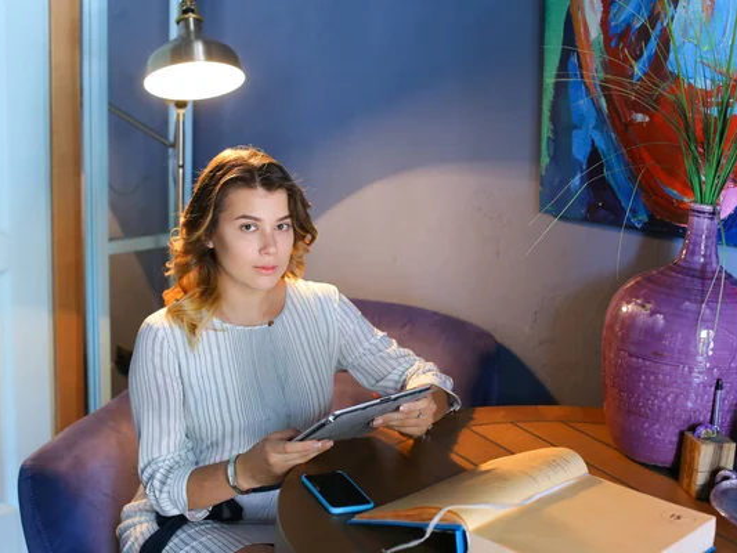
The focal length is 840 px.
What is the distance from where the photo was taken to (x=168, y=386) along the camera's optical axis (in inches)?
53.6

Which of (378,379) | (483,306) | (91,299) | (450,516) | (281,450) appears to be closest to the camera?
(450,516)

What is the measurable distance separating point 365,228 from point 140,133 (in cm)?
79

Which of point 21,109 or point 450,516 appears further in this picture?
point 21,109

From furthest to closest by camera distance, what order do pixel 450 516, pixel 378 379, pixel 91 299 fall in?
pixel 91 299 > pixel 378 379 > pixel 450 516

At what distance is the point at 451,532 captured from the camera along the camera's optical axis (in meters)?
0.98

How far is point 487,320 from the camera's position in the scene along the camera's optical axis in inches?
77.5

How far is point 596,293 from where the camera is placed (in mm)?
1697

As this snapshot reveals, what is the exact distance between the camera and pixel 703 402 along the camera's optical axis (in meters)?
1.16

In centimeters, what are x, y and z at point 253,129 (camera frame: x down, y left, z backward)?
(-43, 34, -250)

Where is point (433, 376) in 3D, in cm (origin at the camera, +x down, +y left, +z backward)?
(18, -12, -150)

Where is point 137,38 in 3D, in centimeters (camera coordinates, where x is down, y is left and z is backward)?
(-68, 66, -243)

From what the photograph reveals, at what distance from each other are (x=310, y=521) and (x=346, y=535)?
56 millimetres

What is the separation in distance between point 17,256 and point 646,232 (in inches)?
61.2

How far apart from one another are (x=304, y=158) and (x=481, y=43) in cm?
67

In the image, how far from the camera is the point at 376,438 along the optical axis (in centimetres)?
132

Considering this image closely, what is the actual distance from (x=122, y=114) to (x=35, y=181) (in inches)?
11.5

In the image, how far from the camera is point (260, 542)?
1301mm

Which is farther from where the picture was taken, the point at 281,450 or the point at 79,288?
the point at 79,288

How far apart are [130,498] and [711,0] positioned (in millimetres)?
1280

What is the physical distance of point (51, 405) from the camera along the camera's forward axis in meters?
2.32

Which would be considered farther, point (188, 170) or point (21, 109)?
point (188, 170)

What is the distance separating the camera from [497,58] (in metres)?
1.86
